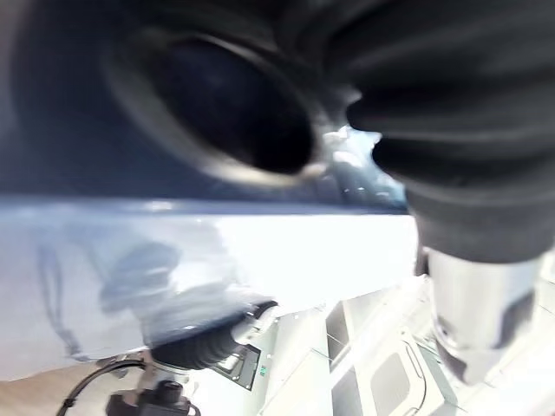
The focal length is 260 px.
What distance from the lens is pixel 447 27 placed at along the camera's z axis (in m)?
0.060

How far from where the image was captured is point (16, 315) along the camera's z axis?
95 mm

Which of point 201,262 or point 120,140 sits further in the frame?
point 201,262

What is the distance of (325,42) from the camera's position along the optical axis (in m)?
0.063

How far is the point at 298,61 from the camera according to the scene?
0.071m

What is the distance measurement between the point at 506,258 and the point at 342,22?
0.304ft

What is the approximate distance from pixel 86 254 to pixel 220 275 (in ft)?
0.197

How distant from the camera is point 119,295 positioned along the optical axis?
0.113 m

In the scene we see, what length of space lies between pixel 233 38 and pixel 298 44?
4.9 cm

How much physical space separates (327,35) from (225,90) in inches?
2.48

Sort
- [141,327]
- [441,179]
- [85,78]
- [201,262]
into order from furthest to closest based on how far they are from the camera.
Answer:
[141,327] > [201,262] > [85,78] > [441,179]

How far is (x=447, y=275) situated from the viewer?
0.104 m

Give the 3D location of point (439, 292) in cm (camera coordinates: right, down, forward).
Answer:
(6.6, 3.4, 11.5)

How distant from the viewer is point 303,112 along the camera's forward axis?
9.0cm

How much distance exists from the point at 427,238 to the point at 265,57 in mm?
92

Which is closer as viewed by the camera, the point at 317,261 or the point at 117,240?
the point at 117,240

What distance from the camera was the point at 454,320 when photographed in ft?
0.394

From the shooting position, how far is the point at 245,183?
0.104 meters

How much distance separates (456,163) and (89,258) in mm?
113

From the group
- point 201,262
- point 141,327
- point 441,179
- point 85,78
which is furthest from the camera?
point 141,327

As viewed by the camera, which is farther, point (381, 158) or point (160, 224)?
point (160, 224)

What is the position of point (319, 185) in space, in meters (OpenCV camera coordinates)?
(0.012, -0.010, 0.094)

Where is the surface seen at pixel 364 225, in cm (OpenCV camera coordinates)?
(3.3, 0.5, 11.2)
